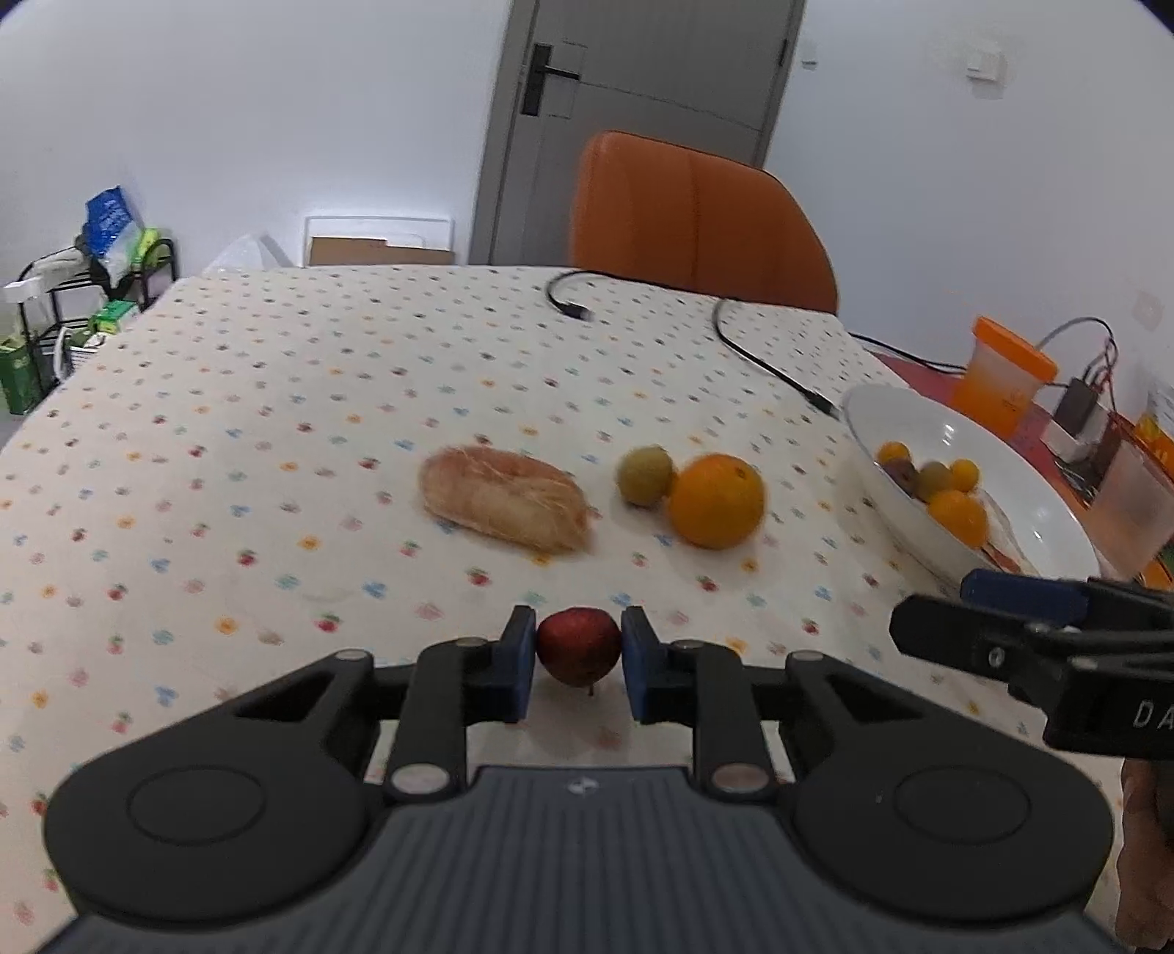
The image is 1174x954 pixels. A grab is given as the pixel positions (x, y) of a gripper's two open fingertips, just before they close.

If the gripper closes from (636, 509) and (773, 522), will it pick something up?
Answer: Yes

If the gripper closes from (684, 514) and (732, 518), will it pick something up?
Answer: No

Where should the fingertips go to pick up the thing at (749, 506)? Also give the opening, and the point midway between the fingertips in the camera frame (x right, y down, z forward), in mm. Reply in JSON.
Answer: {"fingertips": [[619, 508], [791, 531]], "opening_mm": 82, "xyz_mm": [56, 13, 232]}

